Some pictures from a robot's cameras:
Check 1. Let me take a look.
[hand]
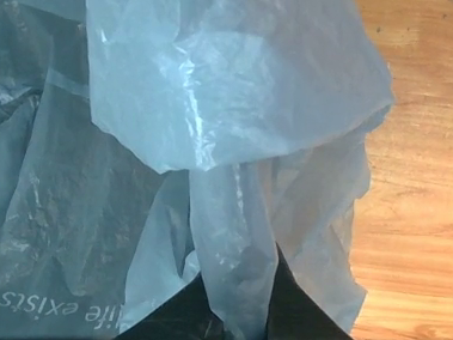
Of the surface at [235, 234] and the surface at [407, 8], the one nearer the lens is the surface at [235, 234].
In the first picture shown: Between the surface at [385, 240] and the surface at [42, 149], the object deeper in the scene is the surface at [385, 240].
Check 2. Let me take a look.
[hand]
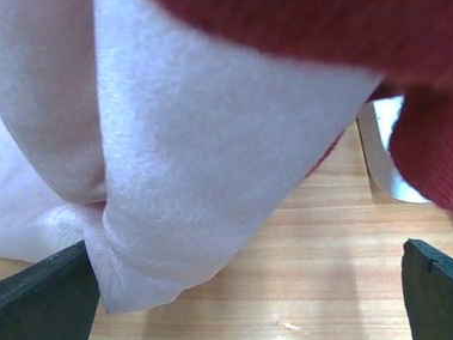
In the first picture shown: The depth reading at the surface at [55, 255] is 28 centimetres.
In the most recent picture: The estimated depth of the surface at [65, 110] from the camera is 8 centimetres.
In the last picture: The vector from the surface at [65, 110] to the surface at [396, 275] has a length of 16 centimetres.
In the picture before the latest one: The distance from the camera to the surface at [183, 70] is 9 centimetres.
